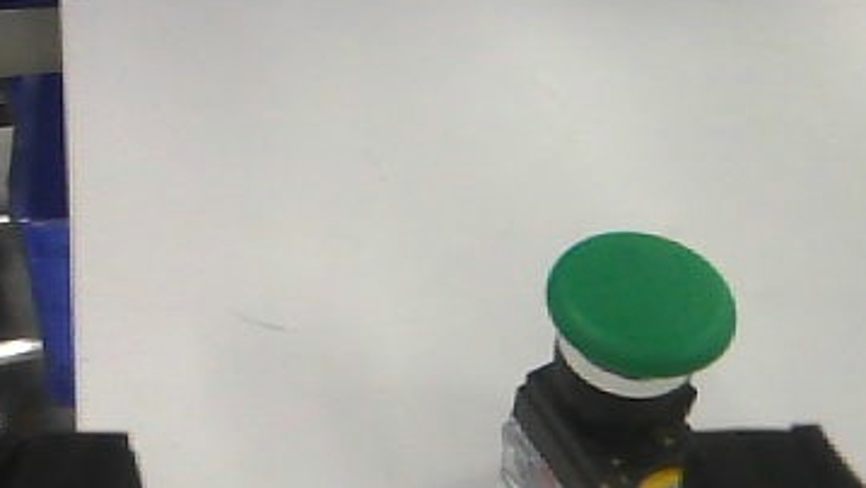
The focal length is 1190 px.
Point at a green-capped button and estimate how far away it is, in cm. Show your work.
Position in the image: (638, 300)
Edges: (548, 305), (734, 305)
Span in pixels = 734 - 548 = 186 px
True span ≈ 3.7 cm
Depth = focal length · true span / span in pixels = 1190 · 3.7 / 186 = 23.7 cm
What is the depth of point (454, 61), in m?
0.430
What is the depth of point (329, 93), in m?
0.411
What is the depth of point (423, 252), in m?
0.350
